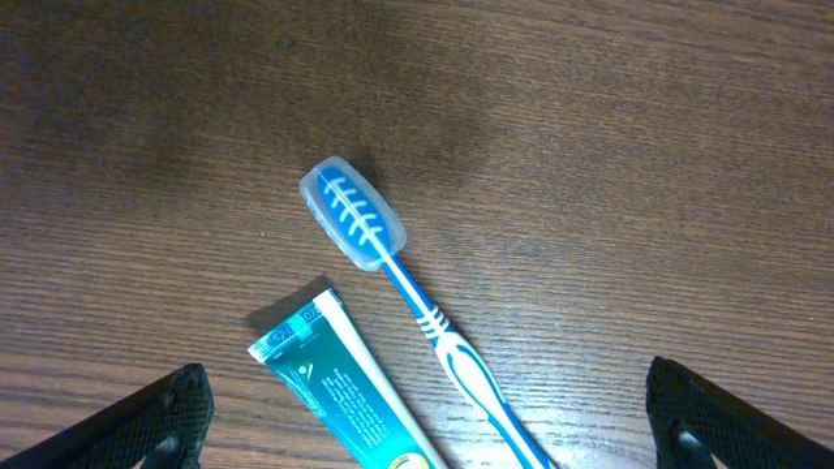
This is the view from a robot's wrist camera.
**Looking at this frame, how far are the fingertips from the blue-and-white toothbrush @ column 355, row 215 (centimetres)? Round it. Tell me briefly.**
6cm.

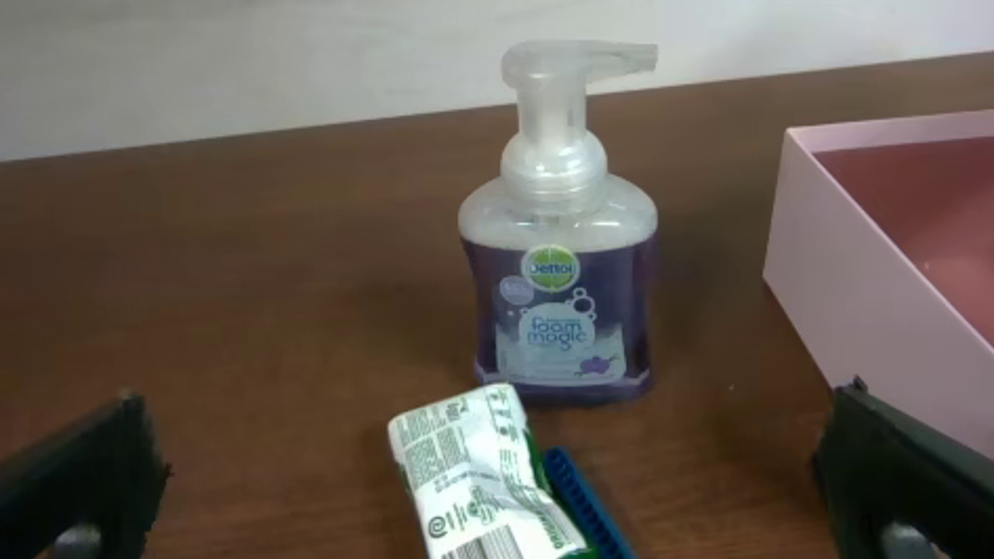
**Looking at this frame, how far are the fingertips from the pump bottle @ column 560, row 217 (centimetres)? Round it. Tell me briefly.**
17cm.

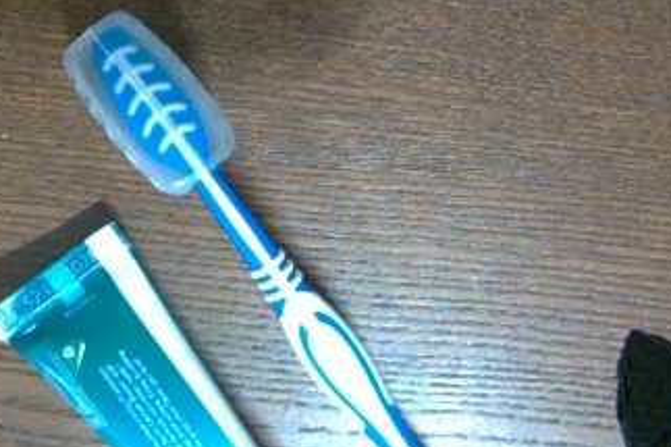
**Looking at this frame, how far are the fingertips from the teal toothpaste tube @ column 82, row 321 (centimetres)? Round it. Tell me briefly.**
6cm.

